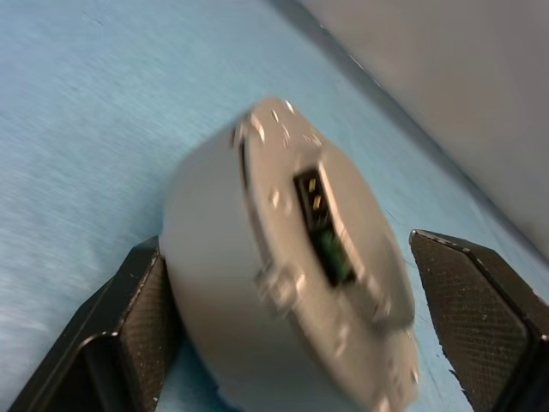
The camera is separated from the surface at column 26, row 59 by 109 millimeters.
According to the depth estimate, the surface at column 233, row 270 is 67 millimeters from the camera.
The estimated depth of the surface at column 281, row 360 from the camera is 66 millimeters.
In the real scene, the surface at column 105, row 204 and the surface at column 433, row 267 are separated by 95 millimeters, point to point.
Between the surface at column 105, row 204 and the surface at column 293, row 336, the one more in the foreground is the surface at column 293, row 336.
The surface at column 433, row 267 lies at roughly 91 millimeters from the camera.
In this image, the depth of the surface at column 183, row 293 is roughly 75 millimeters.
